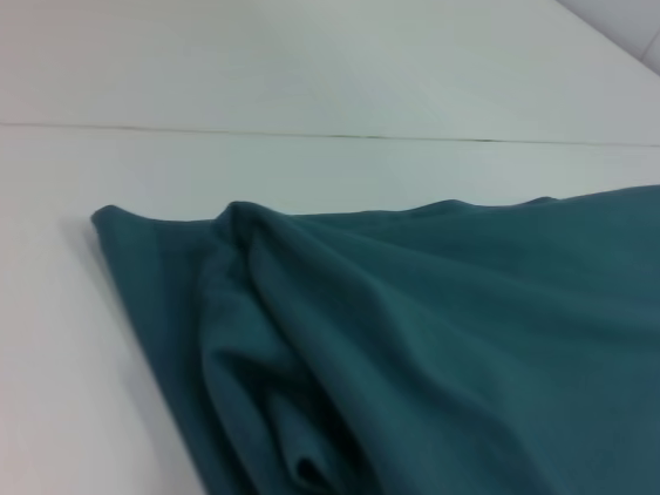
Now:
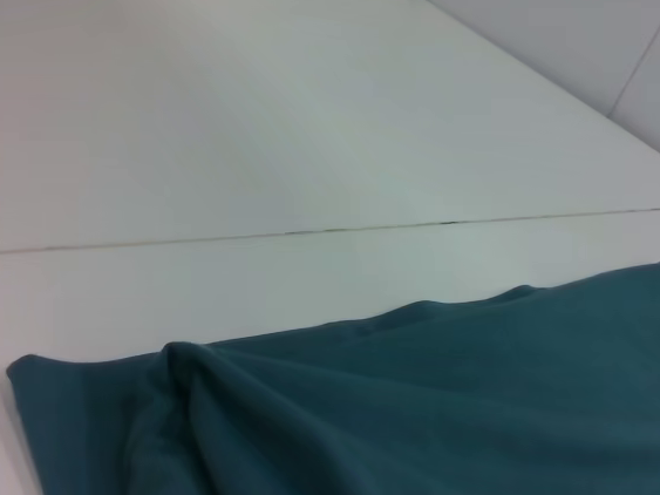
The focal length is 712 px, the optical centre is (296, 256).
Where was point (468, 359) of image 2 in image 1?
[492, 249]
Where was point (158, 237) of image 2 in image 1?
[212, 127]
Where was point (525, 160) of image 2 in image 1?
[553, 91]
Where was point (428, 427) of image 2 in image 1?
[456, 294]
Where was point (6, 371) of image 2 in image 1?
[90, 218]
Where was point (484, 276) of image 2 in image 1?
[510, 187]
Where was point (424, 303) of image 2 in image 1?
[453, 201]
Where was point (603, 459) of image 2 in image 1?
[611, 335]
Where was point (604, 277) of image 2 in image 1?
[622, 195]
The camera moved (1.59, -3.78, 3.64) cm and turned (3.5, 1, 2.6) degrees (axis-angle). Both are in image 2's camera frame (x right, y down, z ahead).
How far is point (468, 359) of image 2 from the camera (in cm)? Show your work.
Same point in image 1: (492, 249)
Lens distortion: small
Without the rotation = (492, 249) rotated by (-3.5, -1, -2.6) degrees = (479, 284)
Parallax in y = 284 - 359 = -75 px
Pixels from centre = 284 - 256 = 28 px
Depth = (focal length × move down - pixels from centre × move ahead) / parallax = (712 × (-3.78) - 28 × 3.64) / (-75) = (-2691.36 - 101.92) / (-75) = -2793.28 / (-75) = 37.2 cm
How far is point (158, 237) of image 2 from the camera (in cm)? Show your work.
Same point in image 1: (212, 127)
Lens distortion: small
Without the rotation = (212, 127) rotated by (-3.5, -1, -2.6) degrees = (195, 175)
Parallax in y = 175 - 237 = -62 px
Pixels from centre = 175 - 256 = -81 px
Depth = (focal length × move down - pixels from centre × move ahead) / parallax = (712 × (-3.78) - (-81) × 3.64) / (-62) = (-2691.36 - (-294.84)) / (-62) = -2396.52 / (-62) = 38.7 cm
